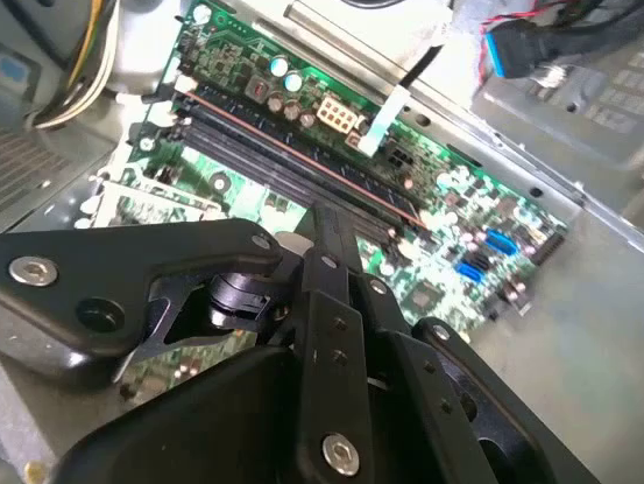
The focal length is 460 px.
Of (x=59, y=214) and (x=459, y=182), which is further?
(x=459, y=182)

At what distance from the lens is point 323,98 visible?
0.237 m

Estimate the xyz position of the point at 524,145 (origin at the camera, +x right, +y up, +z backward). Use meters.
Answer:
(0.084, 0.040, -0.192)

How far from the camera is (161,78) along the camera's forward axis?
22.6 centimetres

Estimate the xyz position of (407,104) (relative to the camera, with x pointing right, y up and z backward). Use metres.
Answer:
(0.046, 0.075, -0.252)

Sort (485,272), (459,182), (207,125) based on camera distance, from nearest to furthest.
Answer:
(207,125), (459,182), (485,272)

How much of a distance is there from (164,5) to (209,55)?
0.108 feet

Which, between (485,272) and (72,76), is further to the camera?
(485,272)

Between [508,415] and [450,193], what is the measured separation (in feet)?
0.603

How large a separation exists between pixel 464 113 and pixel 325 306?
20.1cm

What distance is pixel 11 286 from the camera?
0.063 meters

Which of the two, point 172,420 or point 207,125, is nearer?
point 172,420

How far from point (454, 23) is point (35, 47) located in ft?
0.707

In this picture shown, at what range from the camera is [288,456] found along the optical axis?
0.204ft

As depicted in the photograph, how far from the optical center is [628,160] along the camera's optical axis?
137 millimetres

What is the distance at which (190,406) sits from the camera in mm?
67

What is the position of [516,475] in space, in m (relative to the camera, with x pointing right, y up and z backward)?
(0.038, -0.046, -0.090)

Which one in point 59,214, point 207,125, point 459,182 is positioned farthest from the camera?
point 459,182

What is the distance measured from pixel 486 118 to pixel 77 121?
0.714 ft

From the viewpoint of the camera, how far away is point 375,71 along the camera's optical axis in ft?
0.808

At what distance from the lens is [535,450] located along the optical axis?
8.8 centimetres

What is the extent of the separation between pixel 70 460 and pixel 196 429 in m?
0.016

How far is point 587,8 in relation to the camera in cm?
18.3
